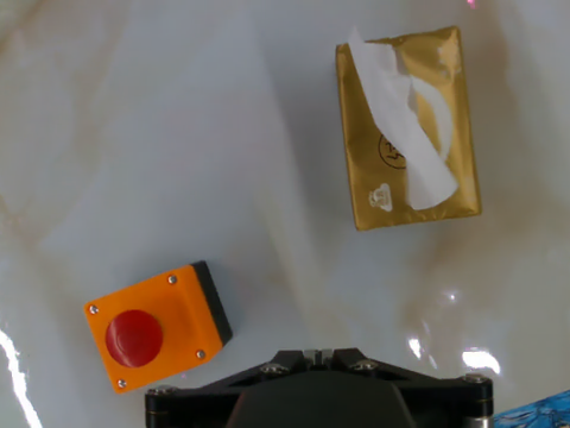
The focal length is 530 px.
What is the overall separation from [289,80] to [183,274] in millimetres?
176

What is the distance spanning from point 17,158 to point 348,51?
0.994 feet

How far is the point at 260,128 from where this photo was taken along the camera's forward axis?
0.444 metres

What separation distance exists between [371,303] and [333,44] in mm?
212

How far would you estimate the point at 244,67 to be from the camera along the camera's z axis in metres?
0.445

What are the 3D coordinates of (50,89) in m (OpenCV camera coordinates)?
(-0.199, -0.106, 0.476)

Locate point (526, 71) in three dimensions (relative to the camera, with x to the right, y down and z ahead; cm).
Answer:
(18.6, -11.0, 40.5)

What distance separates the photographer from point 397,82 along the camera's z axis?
35.5 cm

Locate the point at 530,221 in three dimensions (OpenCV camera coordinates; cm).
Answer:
(19.2, 0.6, 40.9)

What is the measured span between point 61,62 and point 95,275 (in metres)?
0.183

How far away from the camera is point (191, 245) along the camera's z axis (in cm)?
45.9

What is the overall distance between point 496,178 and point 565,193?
0.053 metres

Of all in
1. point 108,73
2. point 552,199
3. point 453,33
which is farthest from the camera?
point 108,73

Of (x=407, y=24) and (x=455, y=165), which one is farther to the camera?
(x=407, y=24)

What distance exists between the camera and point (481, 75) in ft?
1.349

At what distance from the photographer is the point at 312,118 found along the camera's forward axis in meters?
0.436

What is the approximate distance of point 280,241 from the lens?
0.445m

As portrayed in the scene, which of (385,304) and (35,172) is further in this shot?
(35,172)

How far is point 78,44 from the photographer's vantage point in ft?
1.544

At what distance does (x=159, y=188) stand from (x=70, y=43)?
0.144 metres

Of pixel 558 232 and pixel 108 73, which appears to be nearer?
pixel 558 232

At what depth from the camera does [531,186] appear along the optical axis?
0.408m

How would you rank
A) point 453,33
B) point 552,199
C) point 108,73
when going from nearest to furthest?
point 453,33 → point 552,199 → point 108,73
